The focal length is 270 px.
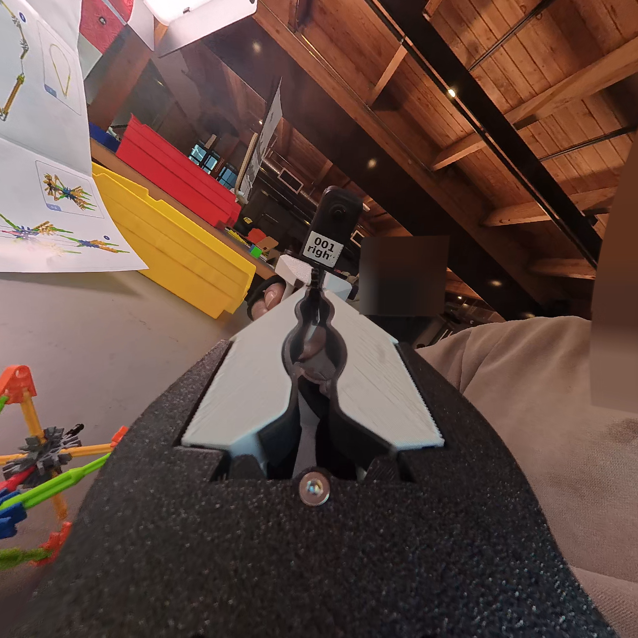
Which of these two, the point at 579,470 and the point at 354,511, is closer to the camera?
the point at 354,511

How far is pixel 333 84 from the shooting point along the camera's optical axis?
3.506 meters

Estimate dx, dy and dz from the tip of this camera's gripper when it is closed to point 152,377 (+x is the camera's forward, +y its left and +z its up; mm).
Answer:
(92, 152, -68)

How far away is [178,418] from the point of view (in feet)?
0.228

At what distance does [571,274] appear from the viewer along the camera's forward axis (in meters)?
3.747

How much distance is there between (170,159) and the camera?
2.163 feet

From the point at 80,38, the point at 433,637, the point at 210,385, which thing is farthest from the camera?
the point at 80,38

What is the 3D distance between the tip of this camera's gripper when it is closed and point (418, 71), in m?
4.115

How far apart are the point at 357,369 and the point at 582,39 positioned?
11.167 feet

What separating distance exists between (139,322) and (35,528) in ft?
0.749

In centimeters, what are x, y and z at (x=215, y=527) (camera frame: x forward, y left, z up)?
(4.7, 1.8, -3.6)

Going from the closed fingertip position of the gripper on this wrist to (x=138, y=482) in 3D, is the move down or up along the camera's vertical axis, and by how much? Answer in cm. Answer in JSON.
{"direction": "down", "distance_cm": 4.9}

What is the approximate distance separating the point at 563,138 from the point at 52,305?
3986 millimetres

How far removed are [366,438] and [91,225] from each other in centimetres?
43.2

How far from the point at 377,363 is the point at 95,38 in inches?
24.86

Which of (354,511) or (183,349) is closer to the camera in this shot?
(354,511)

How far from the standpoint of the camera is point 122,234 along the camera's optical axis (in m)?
0.412

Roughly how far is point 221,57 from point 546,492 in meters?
4.987

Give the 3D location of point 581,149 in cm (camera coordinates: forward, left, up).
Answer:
(262.1, -256.9, 166.1)

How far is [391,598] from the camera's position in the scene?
0.040 metres

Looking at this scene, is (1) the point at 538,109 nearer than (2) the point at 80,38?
No

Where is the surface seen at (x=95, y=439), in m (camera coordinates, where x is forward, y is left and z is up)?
(0.165, 0.137, -0.074)

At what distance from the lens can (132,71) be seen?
311.8 cm

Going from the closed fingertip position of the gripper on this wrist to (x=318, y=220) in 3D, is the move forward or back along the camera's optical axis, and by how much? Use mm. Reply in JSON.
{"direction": "forward", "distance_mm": 136}

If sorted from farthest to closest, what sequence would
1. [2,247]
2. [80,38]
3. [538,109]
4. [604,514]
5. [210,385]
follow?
1. [538,109]
2. [80,38]
3. [2,247]
4. [604,514]
5. [210,385]

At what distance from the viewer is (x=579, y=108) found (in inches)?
91.81

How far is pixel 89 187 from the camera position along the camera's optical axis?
0.354 meters
